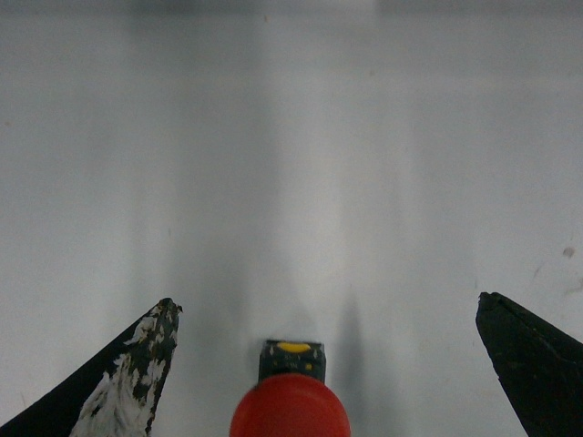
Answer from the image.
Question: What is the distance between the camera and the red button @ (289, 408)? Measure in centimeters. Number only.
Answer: 10.5

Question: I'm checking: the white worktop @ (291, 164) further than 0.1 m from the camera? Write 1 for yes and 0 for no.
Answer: 1

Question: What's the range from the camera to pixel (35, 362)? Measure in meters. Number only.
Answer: 0.177

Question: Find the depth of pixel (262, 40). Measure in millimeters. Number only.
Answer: 202

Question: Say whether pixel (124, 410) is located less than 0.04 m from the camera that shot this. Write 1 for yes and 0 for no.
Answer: 0

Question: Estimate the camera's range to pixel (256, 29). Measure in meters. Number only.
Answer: 0.203

